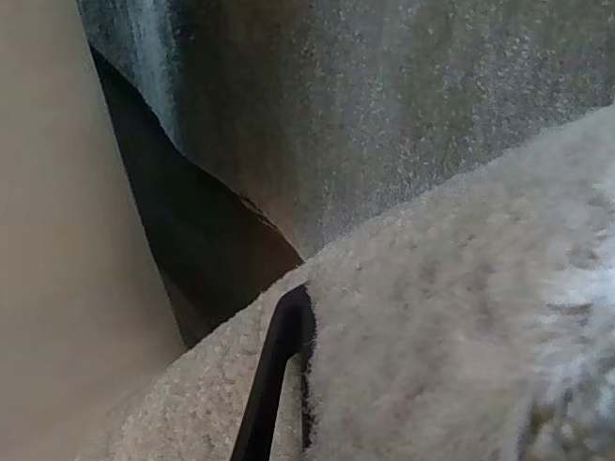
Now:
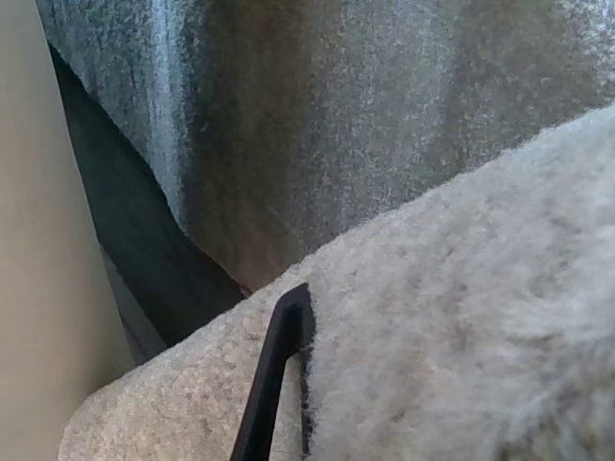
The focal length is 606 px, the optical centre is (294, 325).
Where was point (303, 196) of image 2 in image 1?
[306, 79]
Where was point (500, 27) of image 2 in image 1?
out of view
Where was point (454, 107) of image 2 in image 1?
out of view
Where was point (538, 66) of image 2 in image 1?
out of view
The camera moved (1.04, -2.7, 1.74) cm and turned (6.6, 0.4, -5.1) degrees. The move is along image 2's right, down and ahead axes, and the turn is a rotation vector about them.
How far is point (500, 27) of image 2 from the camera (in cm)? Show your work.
Match in image 1: out of view, so can't triangulate
Depth by eye ≈ 19.2 cm
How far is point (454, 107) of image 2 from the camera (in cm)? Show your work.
Match in image 1: out of view, so can't triangulate
Depth by eye ≈ 22.3 cm
